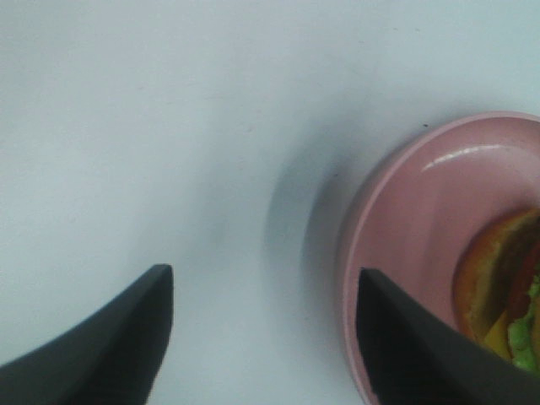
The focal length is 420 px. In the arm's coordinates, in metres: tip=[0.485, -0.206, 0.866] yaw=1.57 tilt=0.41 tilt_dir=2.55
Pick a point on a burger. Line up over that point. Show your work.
Burger: at (495, 294)
Going straight down, the gripper lands at: (221, 243)
Gap right in the picture ~ 0.150 m
Gap up in the picture ~ -0.031 m
Picture right, in the arm's axes = (cos(yaw), sin(yaw)) = (cos(1.57), sin(1.57)) = (0.001, 1.000)
Picture up, in the arm's axes = (-sin(yaw), cos(yaw)) = (-1.000, 0.001)
Move = gap right * picture right + gap up * picture up = 0.150 * (0.001, 1.000) + (-0.031) * (-1.000, 0.001) = (0.031, 0.150) m
Target = tip + move = (0.485, -0.206) + (0.031, 0.150) = (0.516, -0.056) m
Distance to move = sqrt(0.031**2 + 0.150**2) = 0.153 m
Lined up before the move (within 0.02 m)? 0.153 >= 0.02, so no
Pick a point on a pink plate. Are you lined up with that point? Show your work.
Pink plate: at (469, 172)
Going straight down, the gripper lands at: (221, 243)
Gap right in the picture ~ 0.142 m
Gap up in the picture ~ 0.037 m
Picture right, in the arm's axes = (cos(yaw), sin(yaw)) = (cos(1.57), sin(1.57)) = (0.001, 1.000)
Picture up, in the arm's axes = (-sin(yaw), cos(yaw)) = (-1.000, 0.001)
Move = gap right * picture right + gap up * picture up = 0.142 * (0.001, 1.000) + 0.037 * (-1.000, 0.001) = (-0.037, 0.142) m
Target = tip + move = (0.485, -0.206) + (-0.037, 0.142) = (0.448, -0.064) m
Distance to move = sqrt((-0.037)**2 + 0.142**2) = 0.147 m
Lined up (within 0.02 m)? 0.147 >= 0.02, so no
